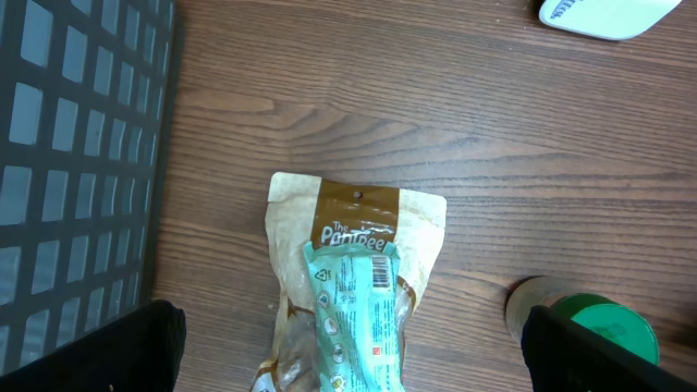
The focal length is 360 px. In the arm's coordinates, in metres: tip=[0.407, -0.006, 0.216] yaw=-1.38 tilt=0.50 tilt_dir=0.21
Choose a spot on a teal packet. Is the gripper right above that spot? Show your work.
Teal packet: pixel (352, 270)
Going straight down, the gripper lands at: (350, 249)
Error right in the image ≈ 0.001 m
Error up in the image ≈ -0.015 m
Image right, in the arm's axes = (cos(yaw), sin(yaw)) = (cos(-1.38), sin(-1.38)) = (0.190, -0.982)
Image up, in the arm's axes = (-sin(yaw), cos(yaw)) = (0.982, 0.190)
Move = error right × image right + error up × image up = 0.001 × (0.190, -0.982) + (-0.015) × (0.982, 0.190) = (-0.015, -0.004) m
New position = tip + move = (0.407, -0.006) + (-0.015, -0.004) = (0.392, -0.010) m
Length of the move = √((-0.015)² + (-0.004)²) = 0.016 m
Lined up (within 0.02 m)? 0.016 < 0.02, so yes
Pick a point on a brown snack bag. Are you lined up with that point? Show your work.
Brown snack bag: pixel (328, 212)
Going straight down, the gripper lands at: (350, 249)
Error right in the image ≈ -0.019 m
Error up in the image ≈ 0.028 m
Image right, in the arm's axes = (cos(yaw), sin(yaw)) = (cos(-1.38), sin(-1.38)) = (0.190, -0.982)
Image up, in the arm's axes = (-sin(yaw), cos(yaw)) = (0.982, 0.190)
Move = error right × image right + error up × image up = -0.019 × (0.190, -0.982) + 0.028 × (0.982, 0.190) = (0.024, 0.024) m
New position = tip + move = (0.407, -0.006) + (0.024, 0.024) = (0.431, 0.018) m
Length of the move = √(0.024² + 0.024²) = 0.034 m
Lined up (within 0.02 m)? 0.034 ≥ 0.02, so no
